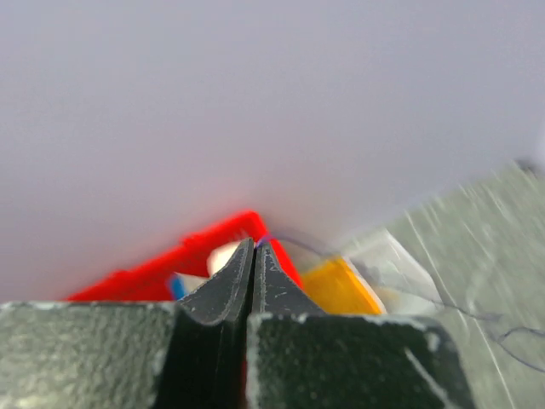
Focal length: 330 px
What's the distance from my viewpoint to the spot at pixel x=129, y=332? Give it in millimeters. Answer: 32 millimetres.
Please tell me the depth of the spot at pixel x=307, y=31 as seen from the camera. Give it in millimeters. Answer: 491 millimetres.
Quick one: depth of the spot at pixel x=460, y=100? Give it in millimeters. Answer: 678 millimetres.
Does the spot at pixel x=523, y=48 or the spot at pixel x=282, y=365 sit farther from the camera? Answer: The spot at pixel x=523, y=48.
Any idea how far the spot at pixel x=282, y=365 is from the spot at pixel x=129, y=332? Give it in millimeters. Answer: 15 millimetres.
